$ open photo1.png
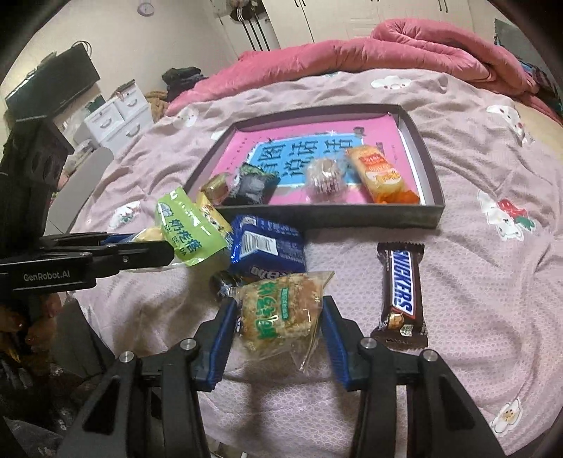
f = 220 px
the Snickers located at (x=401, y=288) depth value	132 millimetres.
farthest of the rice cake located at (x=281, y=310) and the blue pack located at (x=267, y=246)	The blue pack.
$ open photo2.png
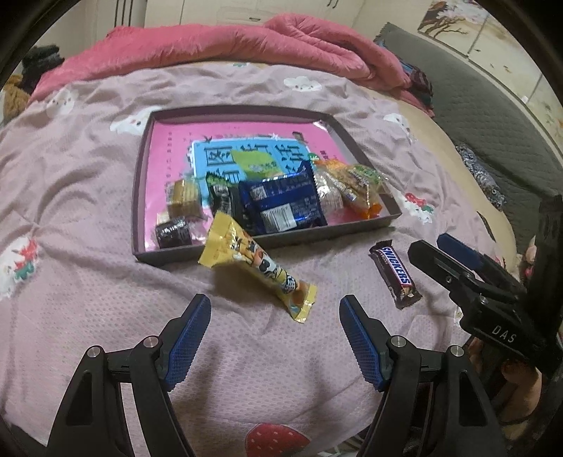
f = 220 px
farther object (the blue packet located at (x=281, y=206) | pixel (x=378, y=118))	Pixel (x=378, y=118).
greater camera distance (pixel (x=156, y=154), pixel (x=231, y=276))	Pixel (x=156, y=154).
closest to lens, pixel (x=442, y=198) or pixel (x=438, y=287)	Pixel (x=438, y=287).
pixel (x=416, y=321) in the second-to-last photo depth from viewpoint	116 millimetres.
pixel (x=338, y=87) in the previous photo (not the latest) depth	348 millimetres.
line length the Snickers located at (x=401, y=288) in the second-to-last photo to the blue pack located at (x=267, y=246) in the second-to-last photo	104 millimetres.
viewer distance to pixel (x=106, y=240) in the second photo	162 millimetres.
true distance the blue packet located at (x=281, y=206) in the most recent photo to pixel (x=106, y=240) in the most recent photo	175 millimetres.
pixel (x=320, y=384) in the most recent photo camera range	154 millimetres.
